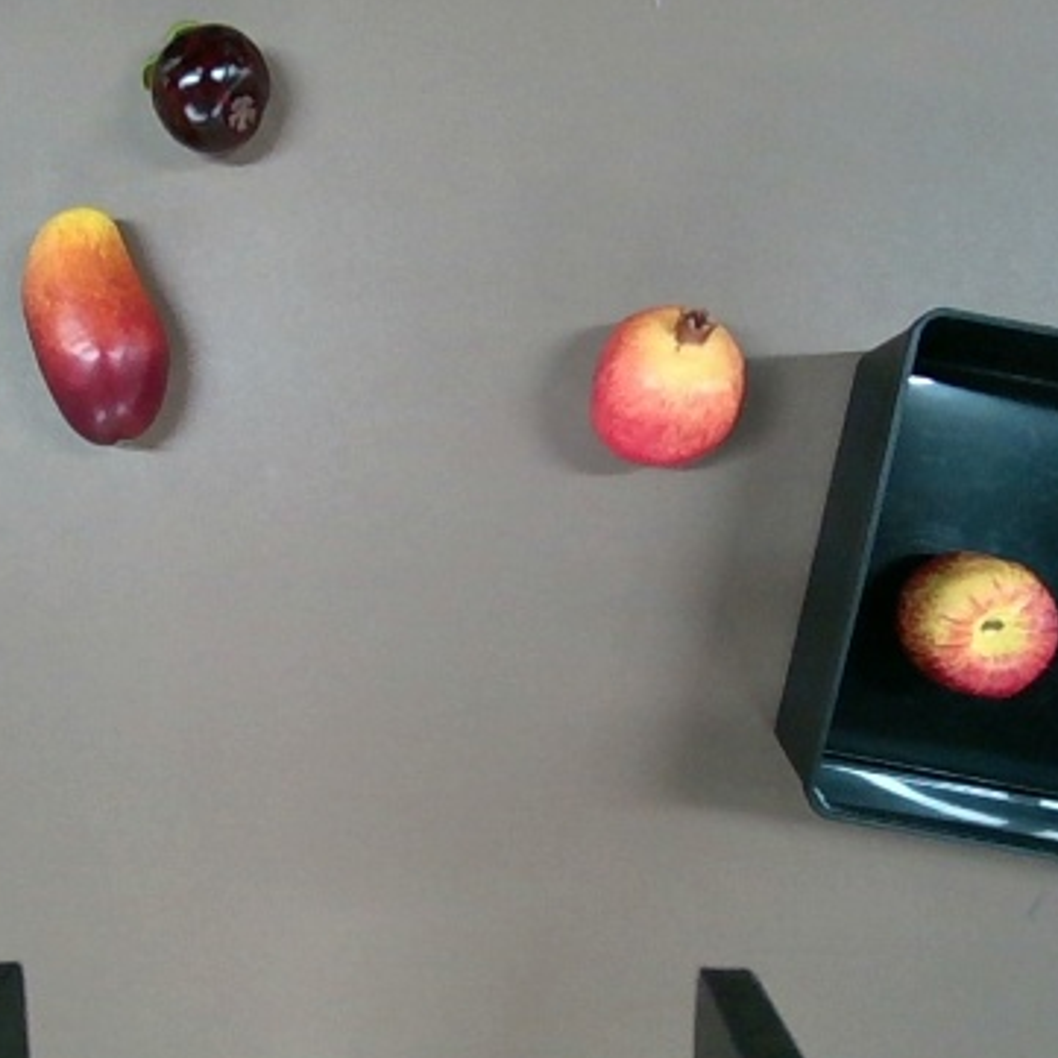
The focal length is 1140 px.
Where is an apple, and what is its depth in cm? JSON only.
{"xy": [672, 367], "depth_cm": 54.5}
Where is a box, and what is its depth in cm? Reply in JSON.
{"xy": [1044, 446], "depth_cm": 61.0}
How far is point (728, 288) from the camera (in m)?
0.607
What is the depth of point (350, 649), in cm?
64.5
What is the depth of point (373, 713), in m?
0.650
